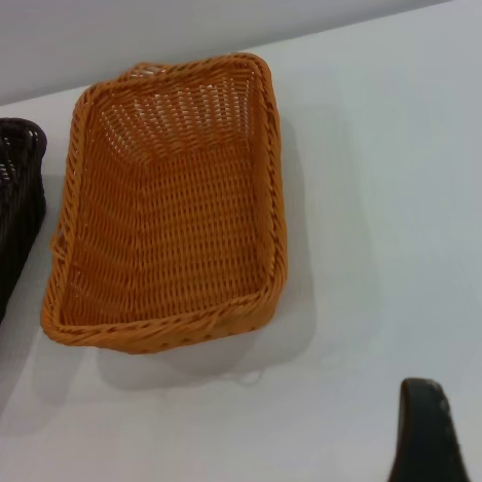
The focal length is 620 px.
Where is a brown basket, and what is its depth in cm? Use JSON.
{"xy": [170, 206], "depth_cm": 59.1}
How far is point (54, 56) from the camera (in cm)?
70.6
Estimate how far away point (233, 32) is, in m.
0.700
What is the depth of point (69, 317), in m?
0.479
